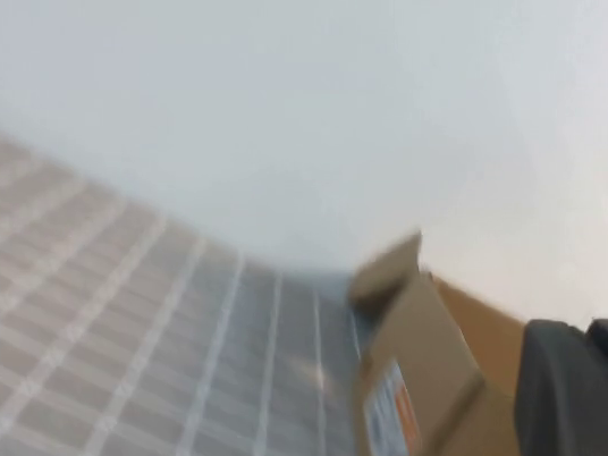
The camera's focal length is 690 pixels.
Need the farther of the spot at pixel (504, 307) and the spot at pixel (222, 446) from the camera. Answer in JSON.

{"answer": "spot at pixel (504, 307)"}

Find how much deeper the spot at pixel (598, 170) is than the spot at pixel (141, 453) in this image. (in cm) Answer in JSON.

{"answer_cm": 34.6}

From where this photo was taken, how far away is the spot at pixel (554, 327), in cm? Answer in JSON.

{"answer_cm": 10.7}

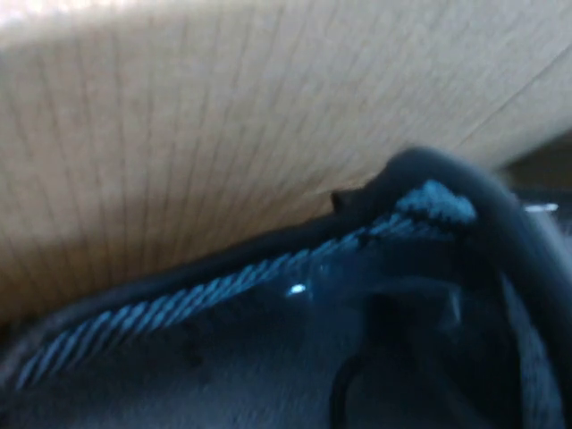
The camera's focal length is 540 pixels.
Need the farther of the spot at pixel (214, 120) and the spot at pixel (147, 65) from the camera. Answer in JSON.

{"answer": "spot at pixel (214, 120)"}

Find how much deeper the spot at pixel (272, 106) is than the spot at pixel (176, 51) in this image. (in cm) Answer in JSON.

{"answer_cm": 2.5}

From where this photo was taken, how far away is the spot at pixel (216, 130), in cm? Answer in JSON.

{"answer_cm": 9.6}

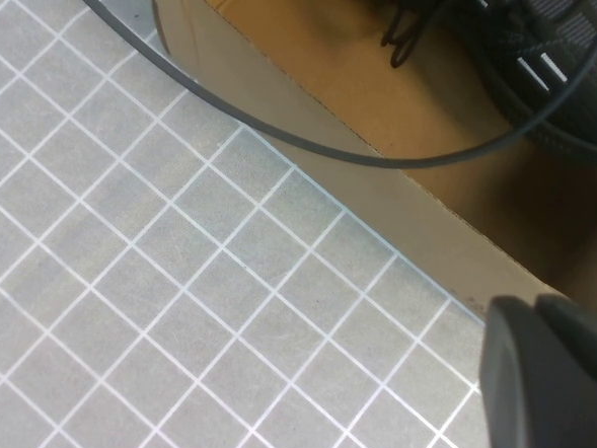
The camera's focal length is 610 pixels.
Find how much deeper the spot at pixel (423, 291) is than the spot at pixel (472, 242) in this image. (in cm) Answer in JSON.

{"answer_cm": 10.8}

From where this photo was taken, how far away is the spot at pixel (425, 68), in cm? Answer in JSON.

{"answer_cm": 46.1}

